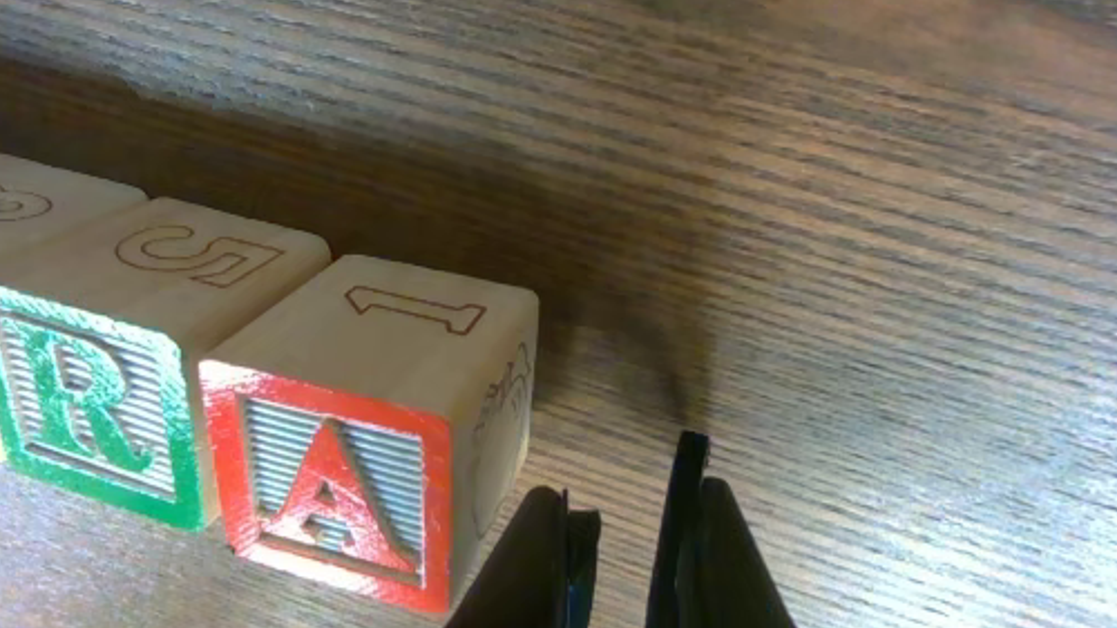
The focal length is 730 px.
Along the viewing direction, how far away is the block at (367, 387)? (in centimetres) 7.8 cm
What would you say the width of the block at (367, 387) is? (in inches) 1.6 in
